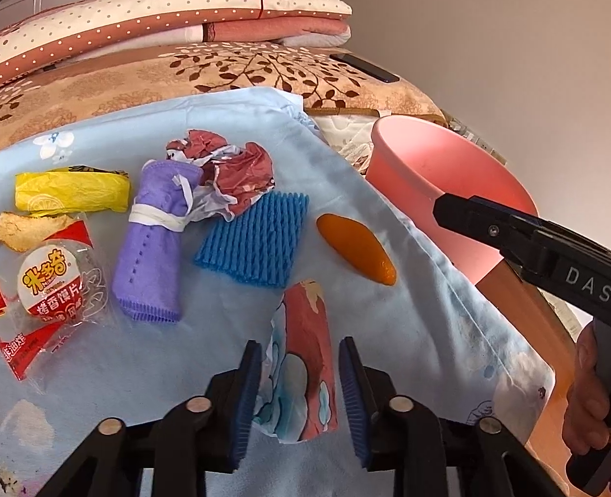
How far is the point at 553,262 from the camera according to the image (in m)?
0.083

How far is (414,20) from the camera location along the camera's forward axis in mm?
1195

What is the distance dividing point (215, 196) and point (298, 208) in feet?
0.195

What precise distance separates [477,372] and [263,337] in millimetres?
135

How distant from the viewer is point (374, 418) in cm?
7.1

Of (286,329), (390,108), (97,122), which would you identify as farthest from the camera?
(390,108)

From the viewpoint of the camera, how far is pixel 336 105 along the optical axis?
465 mm

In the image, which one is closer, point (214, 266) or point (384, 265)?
point (214, 266)

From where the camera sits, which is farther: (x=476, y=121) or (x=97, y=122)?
(x=476, y=121)

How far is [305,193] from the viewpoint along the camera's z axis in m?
0.246

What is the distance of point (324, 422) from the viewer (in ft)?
0.324

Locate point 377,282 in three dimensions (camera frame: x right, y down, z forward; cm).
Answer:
(4.8, 2.2, 19.6)

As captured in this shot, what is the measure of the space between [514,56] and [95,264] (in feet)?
4.967

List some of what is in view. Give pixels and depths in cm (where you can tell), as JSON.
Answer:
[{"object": "light blue cloth", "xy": [87, 388], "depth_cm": 10.7}, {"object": "yellow wrapper", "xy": [70, 190], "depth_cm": 15.6}, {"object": "blue foam net", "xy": [255, 241]}, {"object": "snack packet", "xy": [48, 290], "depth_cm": 11.2}, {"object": "purple cloth roll", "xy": [152, 251], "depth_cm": 14.0}]

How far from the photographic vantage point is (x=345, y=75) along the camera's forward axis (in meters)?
0.503

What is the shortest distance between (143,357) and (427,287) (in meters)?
0.179

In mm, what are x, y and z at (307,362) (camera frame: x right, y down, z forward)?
(1, 43, 110)

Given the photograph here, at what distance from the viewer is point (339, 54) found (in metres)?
0.597
